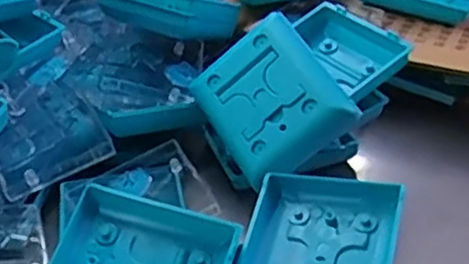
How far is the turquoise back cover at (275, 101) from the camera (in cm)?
49.2
